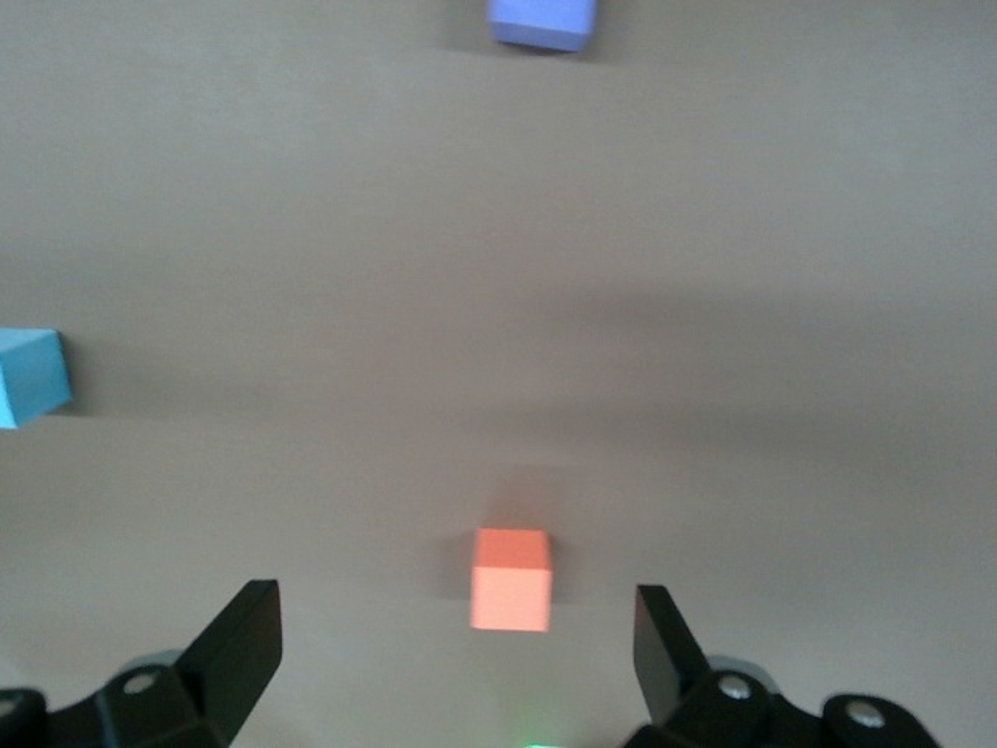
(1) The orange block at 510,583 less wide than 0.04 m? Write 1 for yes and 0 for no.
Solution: 0
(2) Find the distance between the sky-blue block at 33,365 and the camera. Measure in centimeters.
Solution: About 46.3 cm.
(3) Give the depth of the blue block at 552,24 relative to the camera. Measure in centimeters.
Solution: That's 36.1 cm.
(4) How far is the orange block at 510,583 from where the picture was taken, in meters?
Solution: The camera is 0.499 m from the orange block at 510,583.
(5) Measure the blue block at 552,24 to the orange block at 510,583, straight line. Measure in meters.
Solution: roughly 0.409 m
